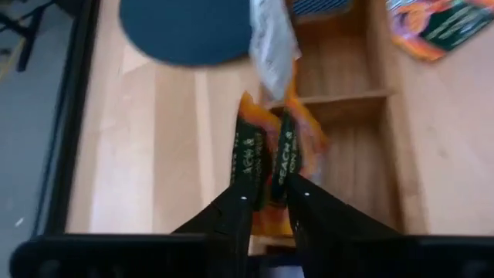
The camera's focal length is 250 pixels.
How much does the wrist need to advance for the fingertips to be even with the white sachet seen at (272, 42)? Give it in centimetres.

5.9 centimetres

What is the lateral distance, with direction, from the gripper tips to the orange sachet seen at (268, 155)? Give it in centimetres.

0.1 centimetres to the left

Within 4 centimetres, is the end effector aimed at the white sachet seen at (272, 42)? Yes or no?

no

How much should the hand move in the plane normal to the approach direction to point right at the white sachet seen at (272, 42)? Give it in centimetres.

0.3 centimetres to the right and 6.0 centimetres up

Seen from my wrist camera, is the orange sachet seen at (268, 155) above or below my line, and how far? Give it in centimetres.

0.9 centimetres up

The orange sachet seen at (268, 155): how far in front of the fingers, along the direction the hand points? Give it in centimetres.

1.0 centimetres

